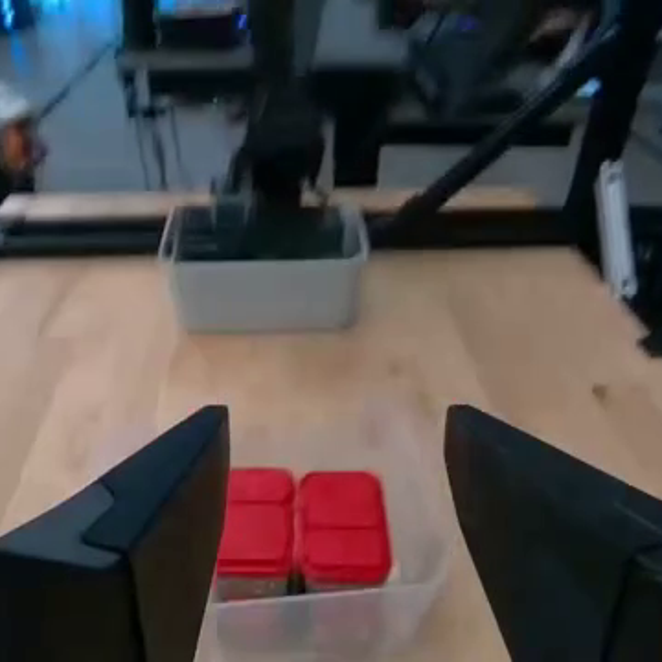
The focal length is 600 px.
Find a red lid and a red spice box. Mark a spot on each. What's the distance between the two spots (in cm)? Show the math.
Red lid: at (258, 526), depth ≈ 31.2 cm
Red spice box: at (252, 570), depth ≈ 29.6 cm
Gap in the image plane ≈ 1.7 cm
Depth gap = 31.2 − 29.6 = 1.6 cm
Straight-line distance = √(gap in the image plane² + depth gap²) = √(1.7² + 1.6²) = 2.3 cm
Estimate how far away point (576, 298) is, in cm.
63.4
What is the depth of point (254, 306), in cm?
57.1
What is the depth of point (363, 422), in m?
0.49
